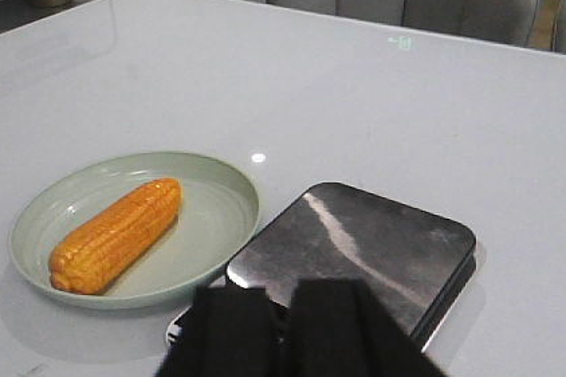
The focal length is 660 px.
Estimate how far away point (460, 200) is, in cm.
57.5
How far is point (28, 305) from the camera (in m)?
0.49
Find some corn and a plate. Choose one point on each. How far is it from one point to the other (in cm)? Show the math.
Corn: pixel (103, 246), depth ≈ 47.4 cm
Plate: pixel (220, 205), depth ≈ 56.7 cm
Gap across the image ≈ 8.0 cm
Depth gap = 56.7 - 47.4 = 9.3 cm
Straight-line distance = √(gap across the image² + depth gap²) = √(8.0² + 9.3²) = 12.3 cm
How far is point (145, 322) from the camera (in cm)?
46.7
